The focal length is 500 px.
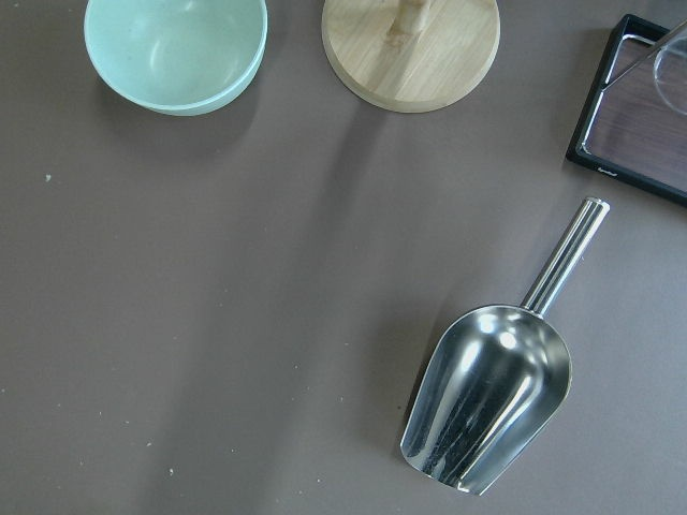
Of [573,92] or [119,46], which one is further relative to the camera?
[573,92]

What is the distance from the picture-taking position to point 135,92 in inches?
14.70

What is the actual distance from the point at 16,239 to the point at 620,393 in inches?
19.60

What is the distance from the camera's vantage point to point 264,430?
15.17 inches

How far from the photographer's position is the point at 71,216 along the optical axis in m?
0.40

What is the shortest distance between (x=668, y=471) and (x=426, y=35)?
1.301 feet

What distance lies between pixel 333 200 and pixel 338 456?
20.2cm

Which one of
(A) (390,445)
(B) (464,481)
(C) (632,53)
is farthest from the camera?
(C) (632,53)

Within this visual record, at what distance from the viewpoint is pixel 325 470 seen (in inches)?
15.06

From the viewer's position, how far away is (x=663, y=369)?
1.288 feet

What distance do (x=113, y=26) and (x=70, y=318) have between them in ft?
0.75

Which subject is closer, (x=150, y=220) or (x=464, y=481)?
(x=464, y=481)

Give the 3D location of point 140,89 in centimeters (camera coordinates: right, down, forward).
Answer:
(-15.8, -12.8, 38.2)

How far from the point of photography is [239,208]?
1.328 ft

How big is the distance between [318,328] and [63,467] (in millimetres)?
222

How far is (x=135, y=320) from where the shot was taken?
1.292 ft

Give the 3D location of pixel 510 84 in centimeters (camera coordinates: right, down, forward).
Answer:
(14.0, -14.5, 41.9)

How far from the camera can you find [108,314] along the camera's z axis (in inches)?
15.52

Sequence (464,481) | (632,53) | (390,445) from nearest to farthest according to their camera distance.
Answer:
(464,481)
(390,445)
(632,53)

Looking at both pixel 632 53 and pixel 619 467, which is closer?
pixel 619 467

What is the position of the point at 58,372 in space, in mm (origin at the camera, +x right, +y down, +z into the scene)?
(-225, 92, 389)

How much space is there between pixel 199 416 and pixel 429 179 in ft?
0.86

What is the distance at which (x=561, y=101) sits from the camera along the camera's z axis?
41.8 cm
